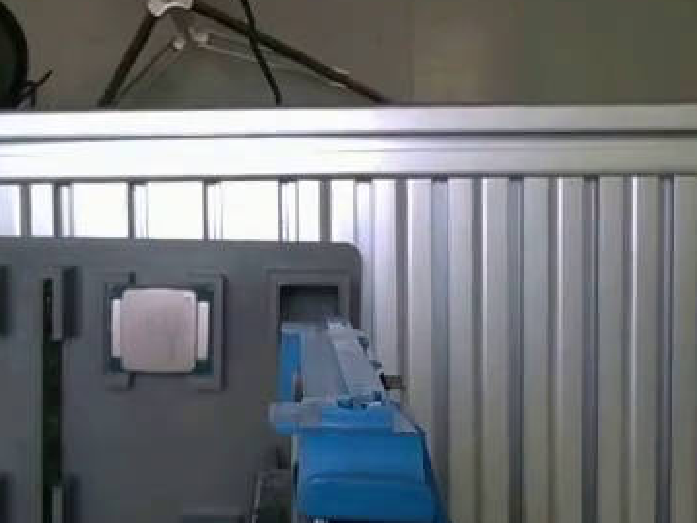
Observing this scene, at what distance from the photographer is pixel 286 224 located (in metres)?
0.408

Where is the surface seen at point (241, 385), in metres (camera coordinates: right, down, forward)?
(-0.055, 0.064, 0.391)

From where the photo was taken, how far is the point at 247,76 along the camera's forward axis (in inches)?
45.55

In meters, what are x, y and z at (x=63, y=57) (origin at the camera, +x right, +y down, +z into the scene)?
(-0.441, -0.315, 1.151)

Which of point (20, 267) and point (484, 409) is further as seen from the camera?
point (484, 409)

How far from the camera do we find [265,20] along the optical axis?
1.196 metres

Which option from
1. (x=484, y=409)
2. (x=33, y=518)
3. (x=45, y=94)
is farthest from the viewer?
(x=45, y=94)

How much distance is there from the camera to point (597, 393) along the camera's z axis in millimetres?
427

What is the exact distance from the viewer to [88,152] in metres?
0.393

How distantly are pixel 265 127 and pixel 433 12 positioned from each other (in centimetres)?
90.2

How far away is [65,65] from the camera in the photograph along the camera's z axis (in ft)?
3.775

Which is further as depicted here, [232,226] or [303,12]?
[303,12]

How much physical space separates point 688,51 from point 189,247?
1129mm

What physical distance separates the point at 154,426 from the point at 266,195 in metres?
0.134

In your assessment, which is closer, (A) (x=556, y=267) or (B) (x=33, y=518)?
(B) (x=33, y=518)

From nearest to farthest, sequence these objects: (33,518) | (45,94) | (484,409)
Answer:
(33,518) < (484,409) < (45,94)

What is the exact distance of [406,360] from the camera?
0.414 metres

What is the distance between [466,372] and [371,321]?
0.189ft

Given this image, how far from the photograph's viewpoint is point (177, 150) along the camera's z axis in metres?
0.399

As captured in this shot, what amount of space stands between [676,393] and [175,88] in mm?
900

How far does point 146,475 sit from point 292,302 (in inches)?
4.57

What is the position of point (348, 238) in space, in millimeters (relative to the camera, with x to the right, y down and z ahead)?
(-1, -12, 412)

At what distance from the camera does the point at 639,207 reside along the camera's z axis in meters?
0.430
